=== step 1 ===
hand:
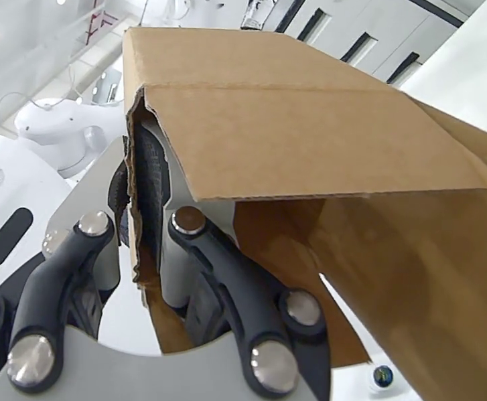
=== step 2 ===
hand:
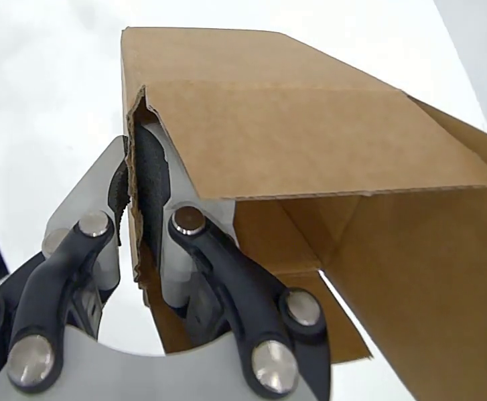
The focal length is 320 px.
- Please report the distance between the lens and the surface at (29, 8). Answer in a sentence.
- The depth is 30.5 cm.
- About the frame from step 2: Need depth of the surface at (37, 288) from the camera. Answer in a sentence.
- I'd estimate 6.6 cm.
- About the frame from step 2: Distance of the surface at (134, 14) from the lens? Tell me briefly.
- 33.3 cm, roughly.
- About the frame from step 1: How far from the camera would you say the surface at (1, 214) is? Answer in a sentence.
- Its depth is about 29.6 cm.
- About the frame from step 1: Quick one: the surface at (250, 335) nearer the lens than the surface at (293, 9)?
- yes
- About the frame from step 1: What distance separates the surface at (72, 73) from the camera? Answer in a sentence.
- I'd estimate 515.9 cm.
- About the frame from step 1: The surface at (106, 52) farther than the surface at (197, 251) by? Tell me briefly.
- Just about 552.4 cm.
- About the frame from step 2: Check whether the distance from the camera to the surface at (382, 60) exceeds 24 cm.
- yes
